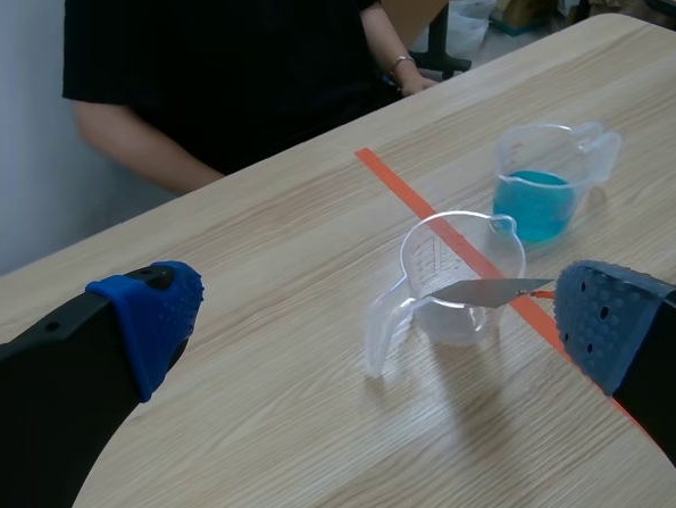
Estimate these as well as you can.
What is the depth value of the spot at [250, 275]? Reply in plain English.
Looks like 46.7 cm.

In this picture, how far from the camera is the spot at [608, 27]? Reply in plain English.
70.6 cm or so.

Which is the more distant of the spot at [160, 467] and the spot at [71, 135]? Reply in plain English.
The spot at [71, 135], it's more distant.

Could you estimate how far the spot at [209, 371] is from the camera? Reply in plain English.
40.1 cm from the camera.

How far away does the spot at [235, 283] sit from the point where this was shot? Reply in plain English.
I'd say 46.3 cm.

